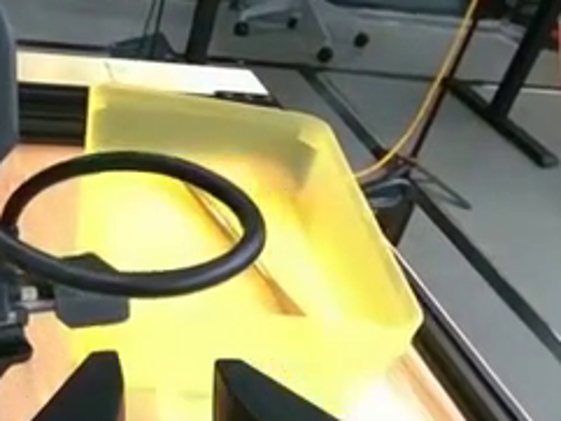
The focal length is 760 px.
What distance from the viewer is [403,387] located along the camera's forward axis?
0.471m

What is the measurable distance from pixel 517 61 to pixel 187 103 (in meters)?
2.955

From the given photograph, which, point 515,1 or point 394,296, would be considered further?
point 515,1

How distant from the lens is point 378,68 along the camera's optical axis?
11.905ft

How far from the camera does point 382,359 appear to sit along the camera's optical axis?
1.371 ft

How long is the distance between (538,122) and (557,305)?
1.444 m

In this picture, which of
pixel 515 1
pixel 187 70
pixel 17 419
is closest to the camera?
pixel 17 419

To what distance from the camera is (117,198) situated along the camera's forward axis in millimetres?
549

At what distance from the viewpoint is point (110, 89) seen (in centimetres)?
57.9

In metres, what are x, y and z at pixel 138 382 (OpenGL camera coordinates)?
(-0.078, -0.095, -0.404)

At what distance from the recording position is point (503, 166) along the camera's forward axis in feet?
10.122

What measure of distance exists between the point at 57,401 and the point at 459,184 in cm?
283.1

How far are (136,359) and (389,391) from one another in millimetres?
158

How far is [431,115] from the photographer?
280.8 centimetres

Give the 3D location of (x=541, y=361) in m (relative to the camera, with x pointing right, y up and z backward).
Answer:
(0.645, -0.391, -2.087)

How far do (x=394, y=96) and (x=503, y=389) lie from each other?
299.2 cm

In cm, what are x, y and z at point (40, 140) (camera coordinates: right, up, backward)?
(-19.1, 5.7, -58.1)

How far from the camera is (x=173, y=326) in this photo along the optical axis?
0.382m

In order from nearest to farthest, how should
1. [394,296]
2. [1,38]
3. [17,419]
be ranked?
[1,38] < [17,419] < [394,296]

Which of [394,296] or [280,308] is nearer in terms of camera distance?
[394,296]

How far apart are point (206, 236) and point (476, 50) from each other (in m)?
3.691

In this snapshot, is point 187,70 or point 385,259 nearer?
point 385,259

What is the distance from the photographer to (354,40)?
3670 mm
